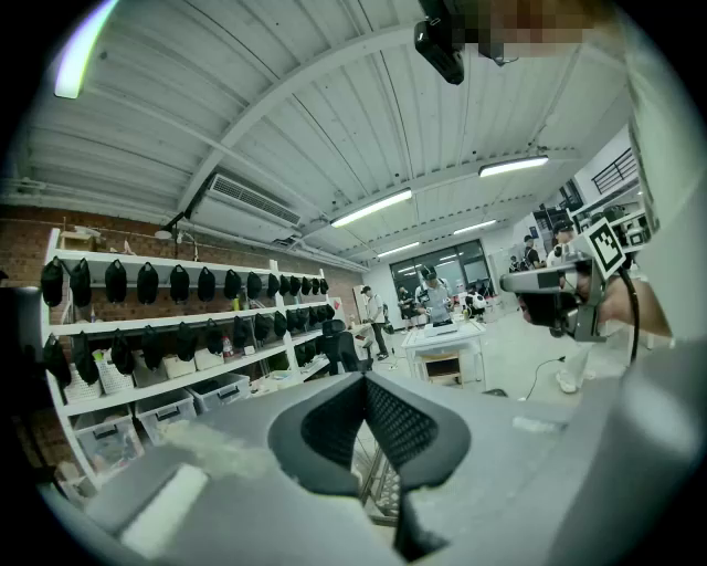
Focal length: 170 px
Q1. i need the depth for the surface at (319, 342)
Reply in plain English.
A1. About 2.01 meters from the camera.

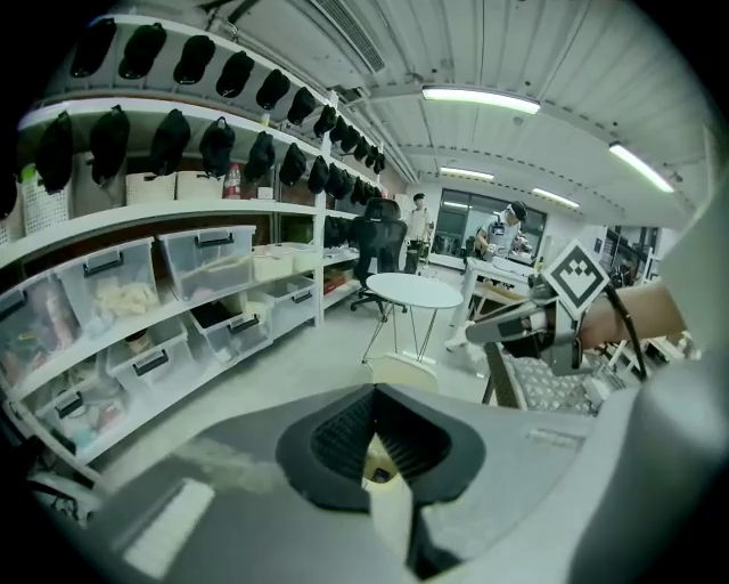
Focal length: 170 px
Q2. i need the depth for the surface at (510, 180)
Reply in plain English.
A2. About 2.89 meters from the camera.

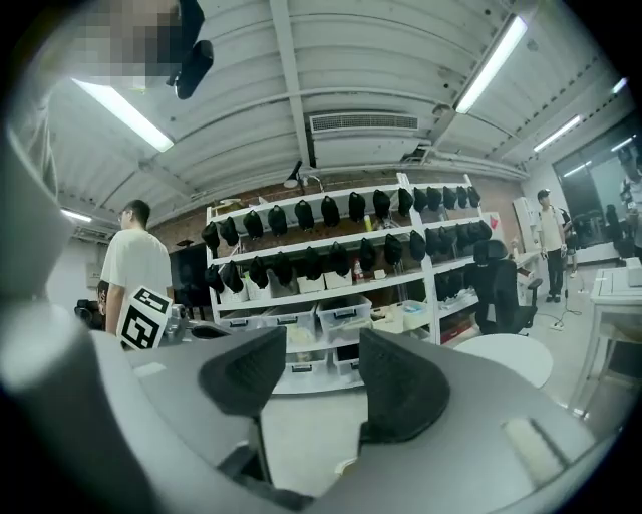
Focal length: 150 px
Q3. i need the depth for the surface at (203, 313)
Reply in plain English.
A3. About 1.55 meters from the camera.

